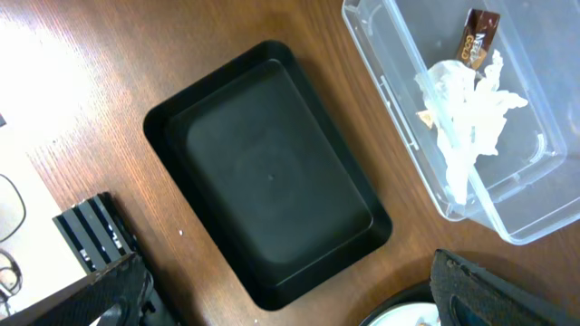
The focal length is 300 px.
the shallow black tray est. width	19.7 cm.
the shallow black tray measured length	28.4 cm.
